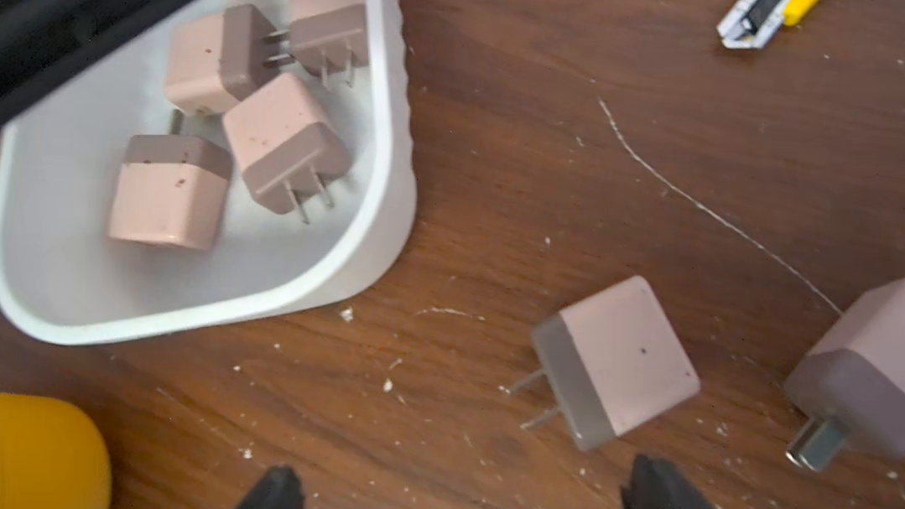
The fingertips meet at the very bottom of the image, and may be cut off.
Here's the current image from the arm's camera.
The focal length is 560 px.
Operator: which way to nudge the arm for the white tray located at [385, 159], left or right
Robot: Horizontally, the white tray located at [385, 159] is offset from the gripper to the left.
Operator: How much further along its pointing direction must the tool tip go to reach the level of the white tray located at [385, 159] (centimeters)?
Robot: In the gripper's forward direction, the gap from the tips to the white tray located at [385, 159] measures 11.5 centimetres.
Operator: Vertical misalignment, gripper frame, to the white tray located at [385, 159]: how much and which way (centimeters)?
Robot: In the wrist view, the vertical jog that puts the tool tip in line with the white tray located at [385, 159] is 0.5 centimetres up.
